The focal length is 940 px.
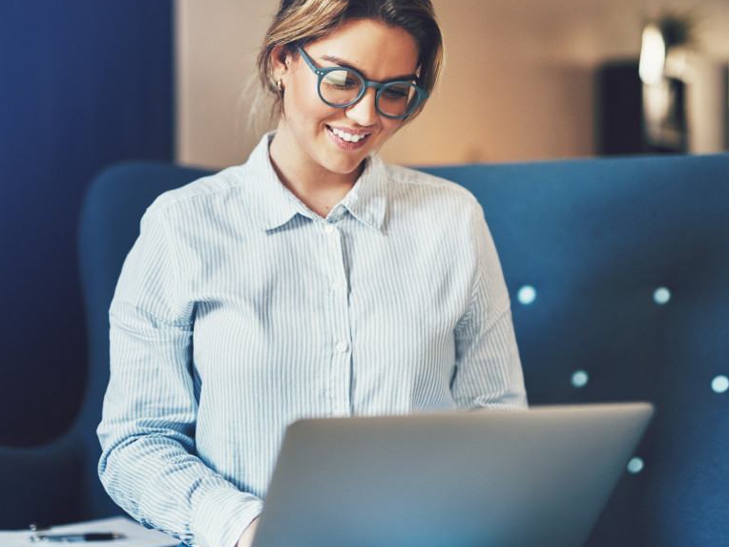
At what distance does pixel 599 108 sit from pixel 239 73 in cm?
163

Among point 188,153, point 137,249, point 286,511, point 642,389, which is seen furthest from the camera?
point 188,153

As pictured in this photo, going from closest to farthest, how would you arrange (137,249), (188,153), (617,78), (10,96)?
1. (137,249)
2. (10,96)
3. (188,153)
4. (617,78)

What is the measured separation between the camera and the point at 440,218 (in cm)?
121

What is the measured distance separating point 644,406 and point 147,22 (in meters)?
1.64

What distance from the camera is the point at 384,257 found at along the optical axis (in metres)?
1.15

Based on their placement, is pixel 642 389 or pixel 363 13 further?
pixel 642 389

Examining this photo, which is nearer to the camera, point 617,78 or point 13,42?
point 13,42

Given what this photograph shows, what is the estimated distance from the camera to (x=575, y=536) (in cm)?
90

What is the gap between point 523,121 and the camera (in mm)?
2558

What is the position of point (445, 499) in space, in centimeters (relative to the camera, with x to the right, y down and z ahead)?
(7, 19, 80)

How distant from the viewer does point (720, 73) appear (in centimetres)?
285

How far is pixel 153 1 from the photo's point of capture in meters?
2.13

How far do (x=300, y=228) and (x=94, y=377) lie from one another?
2.01 ft

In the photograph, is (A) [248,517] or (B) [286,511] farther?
(A) [248,517]

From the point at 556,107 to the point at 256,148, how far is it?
182cm

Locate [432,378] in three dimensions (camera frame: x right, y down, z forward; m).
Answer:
(0.08, 0.13, 1.13)

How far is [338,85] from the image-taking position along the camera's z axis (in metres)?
1.08

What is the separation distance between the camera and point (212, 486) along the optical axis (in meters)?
0.99

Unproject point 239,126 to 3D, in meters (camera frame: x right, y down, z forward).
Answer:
(-0.19, -0.23, 1.46)

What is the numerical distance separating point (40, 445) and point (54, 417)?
2.5 inches

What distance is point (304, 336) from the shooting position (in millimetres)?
1084

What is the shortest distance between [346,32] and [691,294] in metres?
0.67
